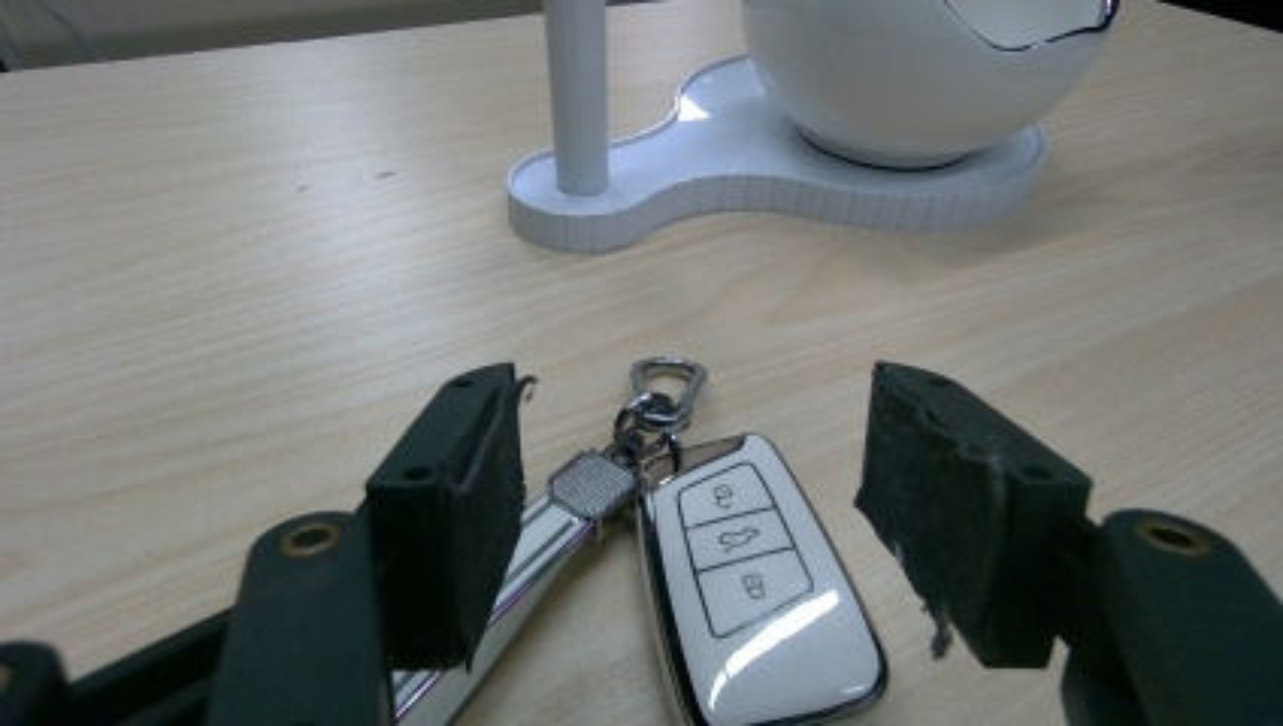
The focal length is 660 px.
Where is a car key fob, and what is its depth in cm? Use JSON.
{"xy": [767, 642], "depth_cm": 12.2}
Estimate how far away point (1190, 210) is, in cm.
28.5
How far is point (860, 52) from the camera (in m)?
0.221
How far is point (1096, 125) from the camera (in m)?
0.350
